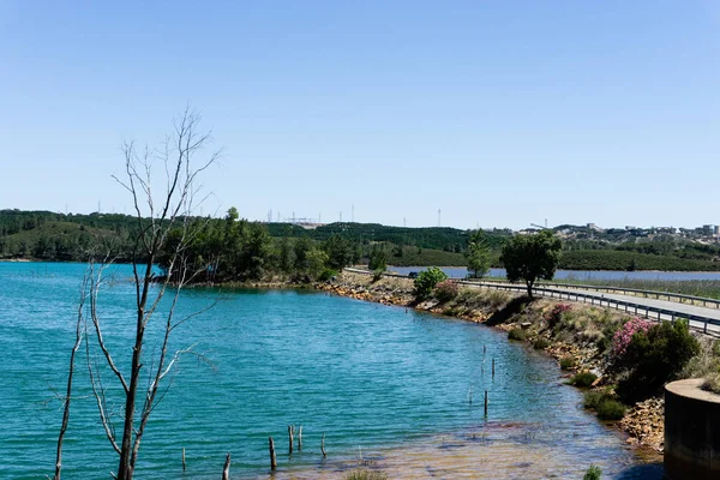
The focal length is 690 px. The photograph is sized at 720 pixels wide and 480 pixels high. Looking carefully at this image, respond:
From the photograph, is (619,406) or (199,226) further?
(619,406)

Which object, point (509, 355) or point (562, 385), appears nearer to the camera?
point (562, 385)

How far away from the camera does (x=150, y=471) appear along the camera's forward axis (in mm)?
28094

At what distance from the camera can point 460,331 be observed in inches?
2790

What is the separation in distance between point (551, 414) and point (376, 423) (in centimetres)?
961

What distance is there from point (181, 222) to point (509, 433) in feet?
82.7

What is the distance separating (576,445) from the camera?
31.3 meters

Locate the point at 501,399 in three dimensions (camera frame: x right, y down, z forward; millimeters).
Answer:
(8561, 9654, 41594)

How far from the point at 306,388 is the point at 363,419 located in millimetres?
8265

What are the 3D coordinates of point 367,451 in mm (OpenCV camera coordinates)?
(353, 9589, 31016)

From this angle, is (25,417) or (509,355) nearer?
(25,417)

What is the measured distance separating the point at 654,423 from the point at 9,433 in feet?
101

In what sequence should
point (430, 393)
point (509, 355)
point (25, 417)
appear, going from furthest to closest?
point (509, 355), point (430, 393), point (25, 417)

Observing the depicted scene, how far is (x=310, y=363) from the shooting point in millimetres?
53531

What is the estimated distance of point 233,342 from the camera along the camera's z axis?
64.5 meters

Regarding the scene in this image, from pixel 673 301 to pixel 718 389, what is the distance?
43.2 metres

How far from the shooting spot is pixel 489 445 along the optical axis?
104 ft

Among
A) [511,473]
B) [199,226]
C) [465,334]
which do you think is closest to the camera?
[199,226]

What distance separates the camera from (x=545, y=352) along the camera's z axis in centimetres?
5725

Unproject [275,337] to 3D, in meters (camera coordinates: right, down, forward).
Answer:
(-8.34, 9.65, 67.56)

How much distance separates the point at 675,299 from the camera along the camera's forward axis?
67688 mm

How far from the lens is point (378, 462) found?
29.3 meters

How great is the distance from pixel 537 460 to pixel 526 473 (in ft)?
6.60
